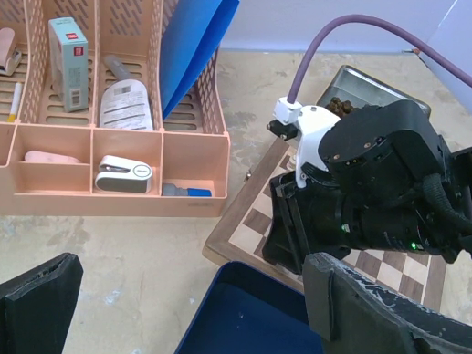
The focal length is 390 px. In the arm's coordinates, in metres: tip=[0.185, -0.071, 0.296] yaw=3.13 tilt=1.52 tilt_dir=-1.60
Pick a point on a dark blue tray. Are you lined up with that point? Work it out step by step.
Dark blue tray: pixel (250, 342)
Going straight down, the gripper lands: below the image
Offset right in the image ≈ 0.105 m
Offset up in the image ≈ 0.071 m
Image right, in the arm's axes = (cos(yaw), sin(yaw)) = (cos(3.13), sin(3.13)) = (-1.000, 0.012)
Image up, in the arm's axes = (-sin(yaw), cos(yaw)) = (-0.012, -1.000)
Move = offset right · image right + offset up · image up = 0.105 · (-1.000, 0.012) + 0.071 · (-0.012, -1.000) = (-0.106, -0.070) m
New position = tip + move = (0.185, -0.071) + (-0.106, -0.070) = (0.079, -0.141) m
Length of the move = √((-0.106)² + (-0.070)²) = 0.127 m
Lined up (within 0.02 m)? 0.127 ≥ 0.02, so no
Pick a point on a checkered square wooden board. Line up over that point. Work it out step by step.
Checkered square wooden board: pixel (409, 273)
Going straight down, the gripper lands: below the image
Offset right in the image ≈ 0.316 m
Offset up in the image ≈ 0.165 m
Image right, in the arm's axes = (cos(yaw), sin(yaw)) = (cos(3.13), sin(3.13)) = (-1.000, 0.012)
Image up, in the arm's axes = (-sin(yaw), cos(yaw)) = (-0.012, -1.000)
Move = offset right · image right + offset up · image up = 0.316 · (-1.000, 0.012) + 0.165 · (-0.012, -1.000) = (-0.318, -0.161) m
New position = tip + move = (0.185, -0.071) + (-0.318, -0.161) = (-0.133, -0.232) m
Length of the move = √((-0.318)² + (-0.161)²) = 0.356 m
Already lined up (within 0.02 m)? 0.356 ≥ 0.02, so no
